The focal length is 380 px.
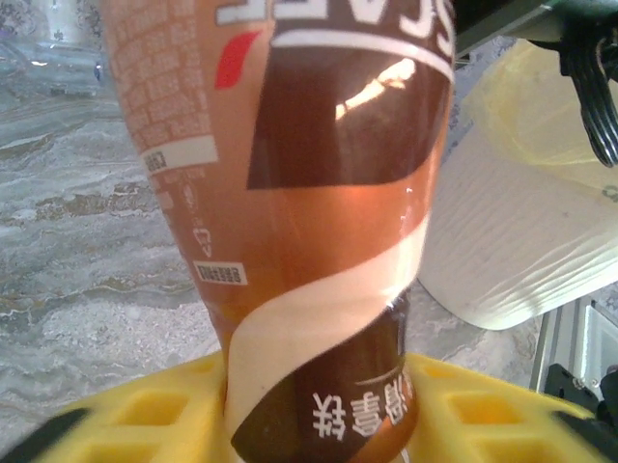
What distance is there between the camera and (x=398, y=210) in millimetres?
58

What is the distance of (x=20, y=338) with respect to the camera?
28.0 centimetres

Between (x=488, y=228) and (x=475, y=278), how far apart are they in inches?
2.62

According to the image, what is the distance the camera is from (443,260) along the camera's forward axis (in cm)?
45.7

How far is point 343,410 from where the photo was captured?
0.062 metres

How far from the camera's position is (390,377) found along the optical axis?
0.065 meters

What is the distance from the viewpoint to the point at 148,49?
53 millimetres

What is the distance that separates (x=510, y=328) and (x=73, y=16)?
0.706 m

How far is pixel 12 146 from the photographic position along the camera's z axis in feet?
1.225

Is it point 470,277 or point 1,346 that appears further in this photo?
point 470,277

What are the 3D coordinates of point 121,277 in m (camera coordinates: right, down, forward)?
(-0.173, 0.041, 0.339)

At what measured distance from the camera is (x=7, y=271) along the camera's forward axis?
0.303 meters

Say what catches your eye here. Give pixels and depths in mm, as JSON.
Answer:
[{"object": "bottle", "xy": [319, 241], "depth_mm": 55}]

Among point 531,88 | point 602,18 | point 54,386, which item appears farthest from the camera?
point 531,88

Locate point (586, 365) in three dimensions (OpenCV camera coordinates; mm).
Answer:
(387, 189, 531)

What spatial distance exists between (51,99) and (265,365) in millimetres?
501

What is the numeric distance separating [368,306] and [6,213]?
1.284 feet

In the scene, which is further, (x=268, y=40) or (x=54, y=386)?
(x=54, y=386)
